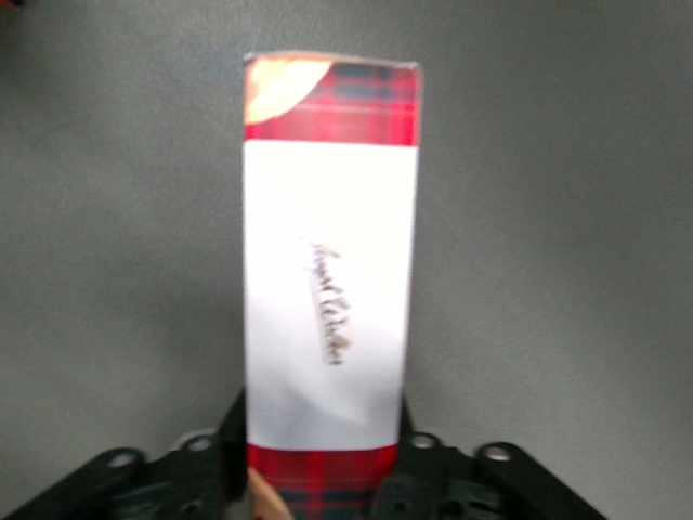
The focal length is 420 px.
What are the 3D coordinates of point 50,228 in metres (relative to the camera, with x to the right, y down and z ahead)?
(-0.116, -0.015, 0.162)

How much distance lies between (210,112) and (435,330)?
0.131m

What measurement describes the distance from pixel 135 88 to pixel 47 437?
0.147m

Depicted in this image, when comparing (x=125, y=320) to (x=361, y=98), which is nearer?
(x=361, y=98)

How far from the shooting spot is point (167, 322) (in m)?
0.173

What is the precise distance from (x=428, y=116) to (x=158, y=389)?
0.527 feet

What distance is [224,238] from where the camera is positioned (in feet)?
0.559

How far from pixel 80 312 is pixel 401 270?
0.452 feet

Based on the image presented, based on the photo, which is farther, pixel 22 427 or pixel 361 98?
pixel 22 427

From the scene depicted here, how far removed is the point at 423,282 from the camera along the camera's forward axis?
18.4 centimetres

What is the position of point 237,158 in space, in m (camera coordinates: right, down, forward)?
(-0.045, -0.043, 0.167)

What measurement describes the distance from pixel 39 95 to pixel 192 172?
0.061 metres

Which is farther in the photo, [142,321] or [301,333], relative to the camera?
[142,321]

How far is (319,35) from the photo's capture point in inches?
6.47

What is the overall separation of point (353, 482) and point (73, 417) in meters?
0.132

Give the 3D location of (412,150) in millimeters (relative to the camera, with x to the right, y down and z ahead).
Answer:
(15, -28, 100)

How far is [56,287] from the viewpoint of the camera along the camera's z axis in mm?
165

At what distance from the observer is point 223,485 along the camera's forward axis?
9.8 cm

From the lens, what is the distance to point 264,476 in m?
0.110

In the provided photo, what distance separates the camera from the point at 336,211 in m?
0.100

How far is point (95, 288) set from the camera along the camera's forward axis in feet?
0.549
